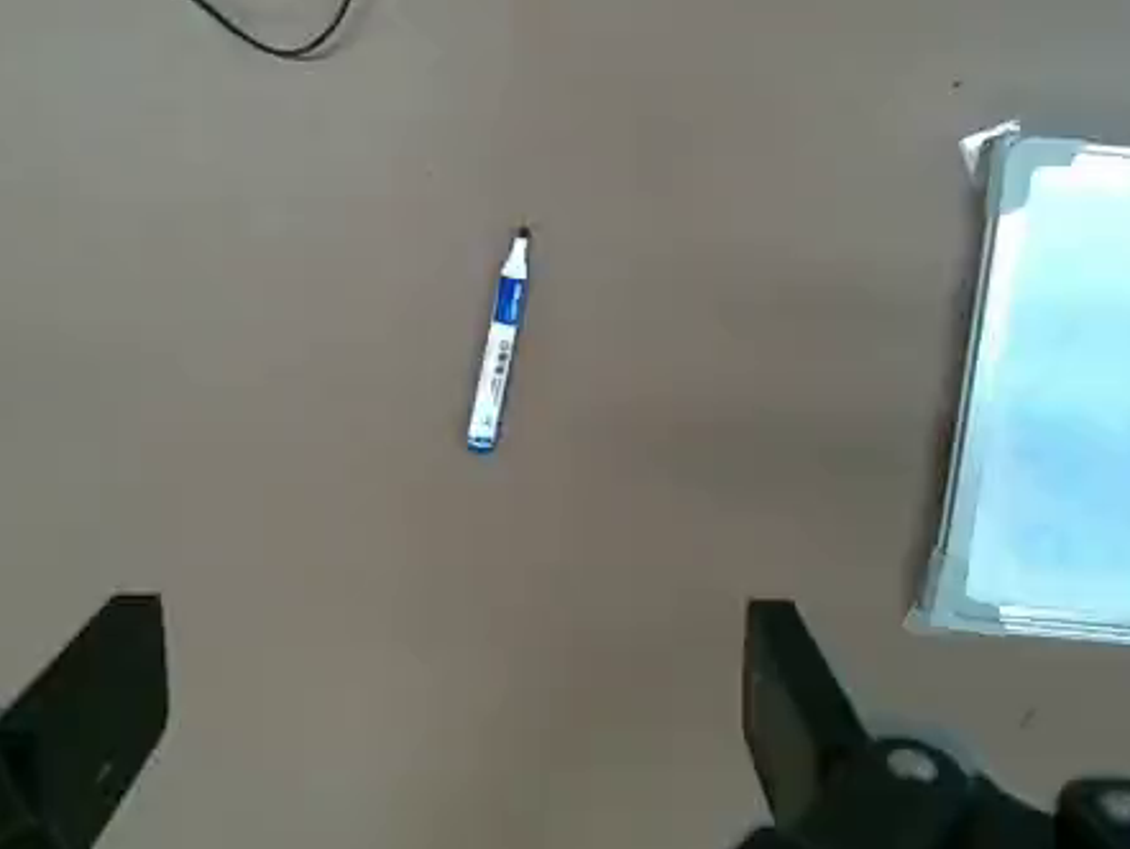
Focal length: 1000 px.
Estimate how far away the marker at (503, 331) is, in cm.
59.2
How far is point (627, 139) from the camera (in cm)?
58.2
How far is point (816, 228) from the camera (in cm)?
58.4
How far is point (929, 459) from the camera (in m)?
0.596
